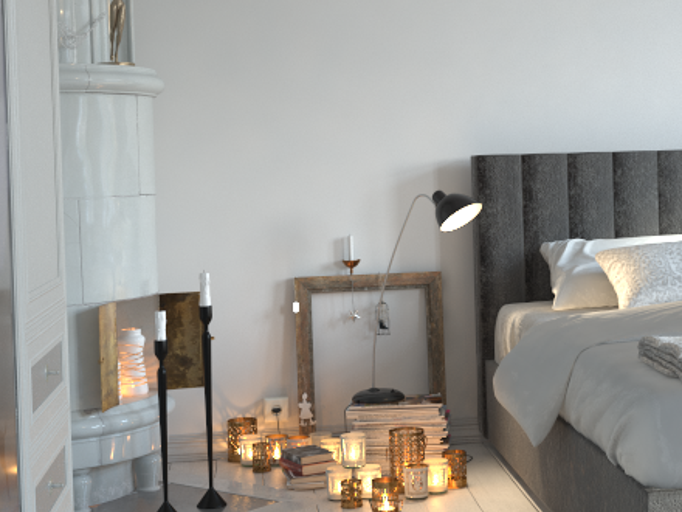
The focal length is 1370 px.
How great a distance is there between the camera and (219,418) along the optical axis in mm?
5004

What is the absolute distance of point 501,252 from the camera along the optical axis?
4.86 m

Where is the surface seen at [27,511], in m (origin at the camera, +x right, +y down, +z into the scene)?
(-0.47, 0.38, 2.17)

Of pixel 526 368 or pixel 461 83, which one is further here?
pixel 461 83

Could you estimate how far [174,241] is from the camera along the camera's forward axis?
496cm

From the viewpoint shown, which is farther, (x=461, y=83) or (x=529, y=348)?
(x=461, y=83)

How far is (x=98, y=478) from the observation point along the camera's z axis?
172 inches

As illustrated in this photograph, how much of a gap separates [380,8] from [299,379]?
4.45 ft

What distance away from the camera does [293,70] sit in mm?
4945

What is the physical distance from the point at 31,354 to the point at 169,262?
2.72m

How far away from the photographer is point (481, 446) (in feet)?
16.3

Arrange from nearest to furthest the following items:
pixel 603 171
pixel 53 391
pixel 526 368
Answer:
pixel 53 391, pixel 526 368, pixel 603 171

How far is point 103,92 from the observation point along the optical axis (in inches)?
166

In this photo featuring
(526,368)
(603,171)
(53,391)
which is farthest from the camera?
(603,171)

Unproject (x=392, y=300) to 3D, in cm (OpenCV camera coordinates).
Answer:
(19, 16, 502)

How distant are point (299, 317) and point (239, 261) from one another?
0.96 feet

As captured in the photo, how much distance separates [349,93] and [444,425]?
125 cm

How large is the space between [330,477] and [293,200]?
3.74ft

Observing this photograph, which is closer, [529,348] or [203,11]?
[529,348]

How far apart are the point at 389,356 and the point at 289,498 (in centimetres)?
87

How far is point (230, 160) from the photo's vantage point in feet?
16.2

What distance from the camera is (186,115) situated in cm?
493

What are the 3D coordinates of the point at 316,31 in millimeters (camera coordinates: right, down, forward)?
(-85, -803, 4942)
